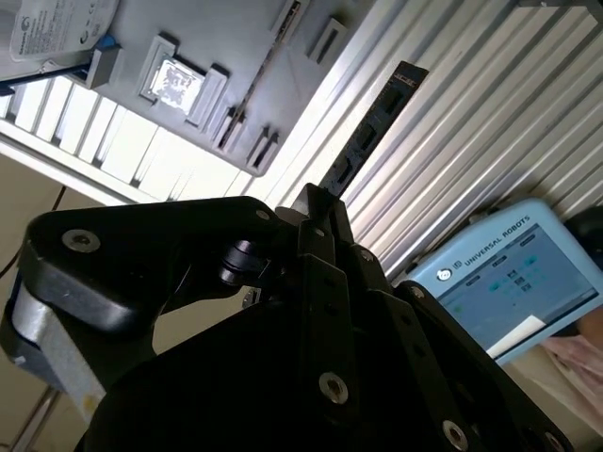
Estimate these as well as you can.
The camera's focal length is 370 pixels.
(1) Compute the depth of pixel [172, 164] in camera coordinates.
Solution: 36.8cm
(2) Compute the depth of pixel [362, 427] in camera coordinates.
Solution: 6.4cm
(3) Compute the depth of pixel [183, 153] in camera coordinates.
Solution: 36.2cm
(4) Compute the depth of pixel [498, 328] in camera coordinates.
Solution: 47.0cm
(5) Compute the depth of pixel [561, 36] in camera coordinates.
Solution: 32.8cm
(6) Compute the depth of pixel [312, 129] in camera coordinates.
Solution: 35.8cm
